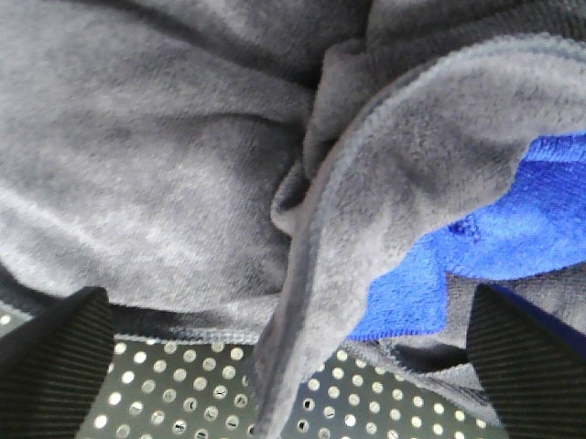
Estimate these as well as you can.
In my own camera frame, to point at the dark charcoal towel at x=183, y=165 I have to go up.
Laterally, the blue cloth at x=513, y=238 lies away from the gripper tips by 78 mm right.
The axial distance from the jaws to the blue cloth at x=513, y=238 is 40 mm.
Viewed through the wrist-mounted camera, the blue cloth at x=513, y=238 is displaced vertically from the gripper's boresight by 4 mm up.
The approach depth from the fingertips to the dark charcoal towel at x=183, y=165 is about 41 mm.
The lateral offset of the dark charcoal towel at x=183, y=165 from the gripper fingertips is 35 mm left.
